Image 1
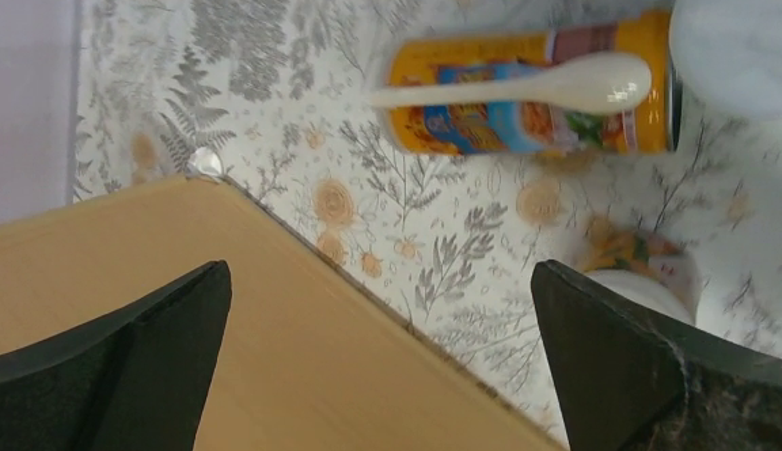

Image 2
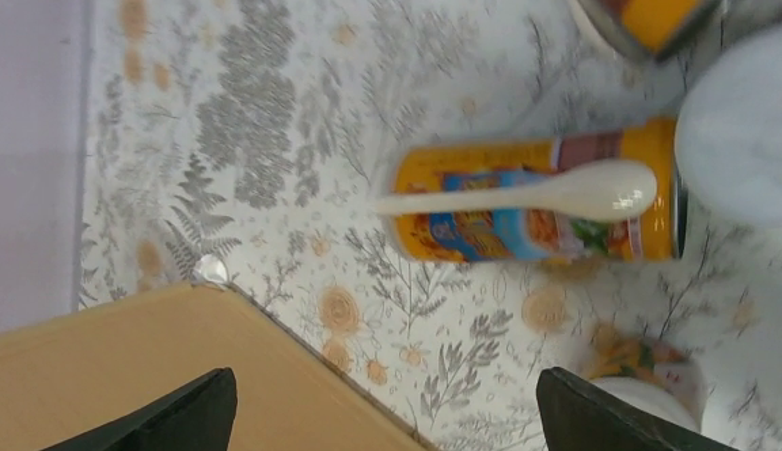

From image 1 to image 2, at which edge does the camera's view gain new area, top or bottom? top
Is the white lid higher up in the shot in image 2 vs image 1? no
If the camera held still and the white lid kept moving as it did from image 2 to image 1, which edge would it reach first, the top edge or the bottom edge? the top edge
